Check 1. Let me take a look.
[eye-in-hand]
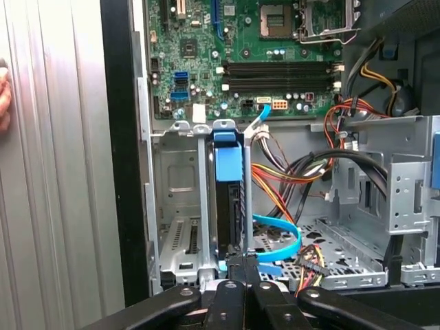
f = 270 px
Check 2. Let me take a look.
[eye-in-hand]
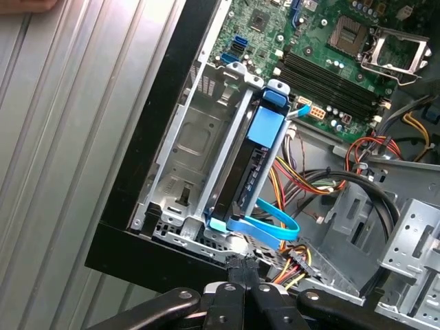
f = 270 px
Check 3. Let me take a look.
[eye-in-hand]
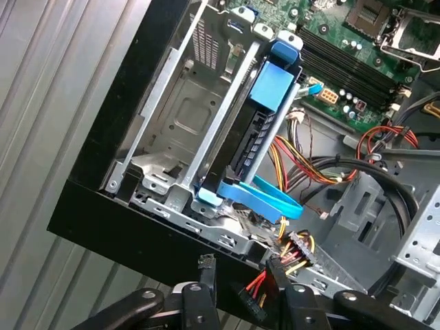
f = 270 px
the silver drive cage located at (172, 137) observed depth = 32.8cm
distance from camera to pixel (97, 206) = 16.2cm
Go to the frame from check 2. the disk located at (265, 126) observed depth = 20.5cm
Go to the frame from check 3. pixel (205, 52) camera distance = 26.5cm
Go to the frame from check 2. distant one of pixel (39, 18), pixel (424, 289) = pixel (39, 18)
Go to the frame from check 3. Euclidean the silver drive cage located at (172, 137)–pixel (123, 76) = 17.5cm
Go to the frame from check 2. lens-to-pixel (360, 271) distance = 28.6cm
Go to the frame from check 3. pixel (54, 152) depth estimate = 32.4cm
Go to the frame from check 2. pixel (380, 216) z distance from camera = 26.2cm
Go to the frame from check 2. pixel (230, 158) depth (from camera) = 21.4cm
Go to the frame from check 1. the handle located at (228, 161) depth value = 21.5cm
